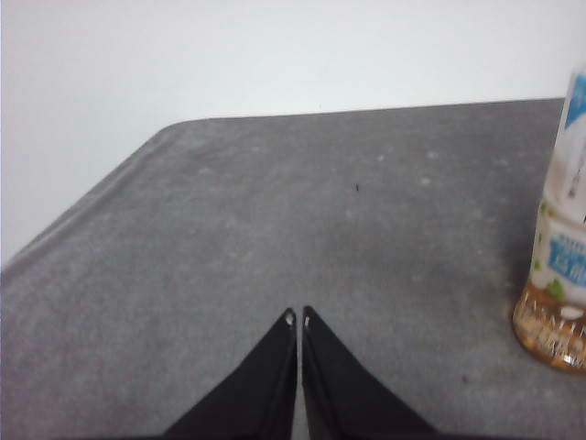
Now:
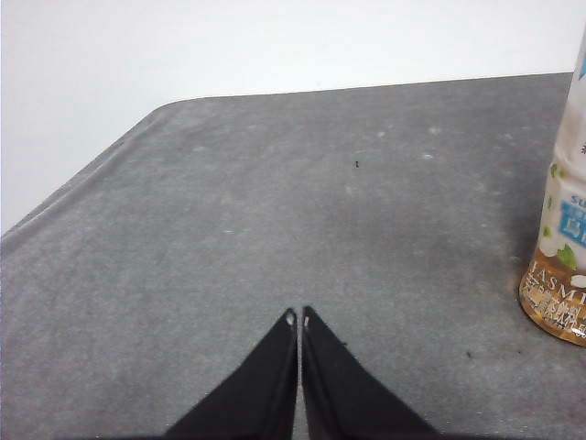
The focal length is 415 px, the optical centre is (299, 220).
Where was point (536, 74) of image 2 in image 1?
[531, 99]
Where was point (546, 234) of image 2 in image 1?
[536, 267]
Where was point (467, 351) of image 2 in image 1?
[462, 376]
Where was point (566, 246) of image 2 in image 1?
[555, 280]
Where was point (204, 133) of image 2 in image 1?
[209, 154]
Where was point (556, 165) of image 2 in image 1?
[544, 205]
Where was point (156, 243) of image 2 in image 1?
[163, 265]
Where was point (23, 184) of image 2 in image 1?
[29, 201]
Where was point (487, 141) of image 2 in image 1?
[483, 167]
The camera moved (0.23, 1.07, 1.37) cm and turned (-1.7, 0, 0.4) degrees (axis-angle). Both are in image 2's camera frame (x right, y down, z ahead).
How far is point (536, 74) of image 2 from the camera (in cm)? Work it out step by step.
In image 1: (531, 99)
Lens distortion: small
Corrected for the turn = (531, 99) rotated by (1.7, 0, -0.4) degrees = (532, 84)
Shift in y = 84 - 74 = 10 px
Pixels from centre = 84 - 220 = -136 px
Depth = (focal length · move down - pixels from centre · move ahead) / shift = (415 · 1.07 - (-136) · 1.37) / 10 = (444.05 - (-186.32)) / 10 = 630.37 / 10 = 63.0 cm
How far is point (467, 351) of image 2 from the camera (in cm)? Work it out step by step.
In image 1: (462, 376)
Lens distortion: small
Corrected for the turn = (462, 376) rotated by (1.7, 0, -0.4) degrees = (461, 361)
Shift in y = 361 - 351 = 10 px
Pixels from centre = 361 - 220 = 141 px
Depth = (focal length · move down - pixels from centre · move ahead) / shift = (415 · 1.07 - 141 · 1.37) / 10 = (444.05 - 193.17) / 10 = 250.88 / 10 = 25.1 cm
